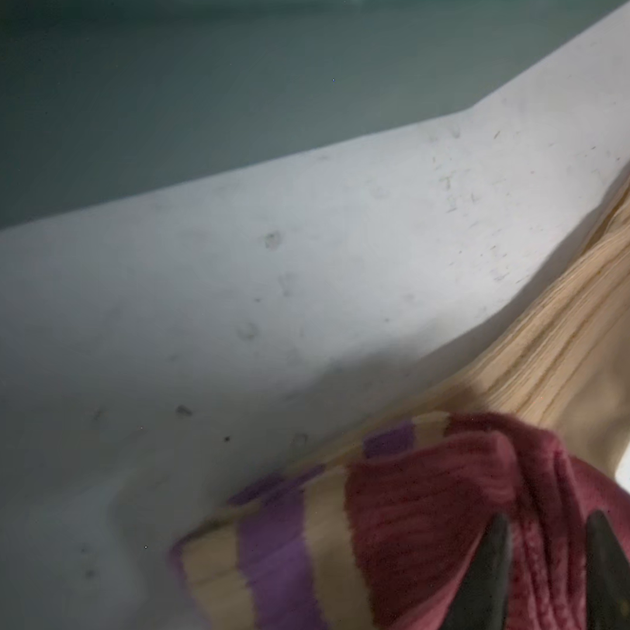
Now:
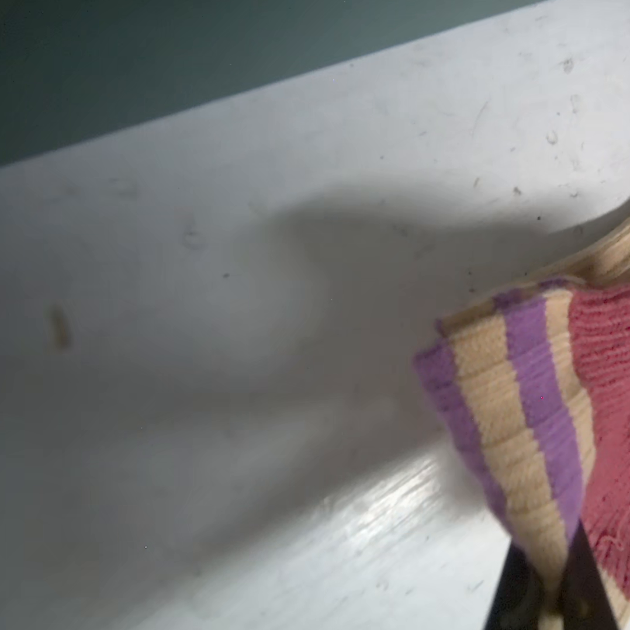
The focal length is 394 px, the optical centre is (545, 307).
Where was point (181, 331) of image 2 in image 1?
out of view
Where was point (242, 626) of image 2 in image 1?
out of view
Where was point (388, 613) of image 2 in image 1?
out of view
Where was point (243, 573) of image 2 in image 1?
out of view
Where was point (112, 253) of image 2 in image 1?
out of view
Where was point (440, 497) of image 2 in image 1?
out of view
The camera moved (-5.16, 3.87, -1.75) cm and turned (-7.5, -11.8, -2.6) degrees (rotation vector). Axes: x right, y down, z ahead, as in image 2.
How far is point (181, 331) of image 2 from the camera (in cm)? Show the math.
Match in image 1: out of view, so can't triangulate
Estimated depth ≈ 8.8 cm
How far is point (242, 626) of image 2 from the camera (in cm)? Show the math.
Match in image 1: out of view, so can't triangulate
Estimated depth ≈ 10.2 cm
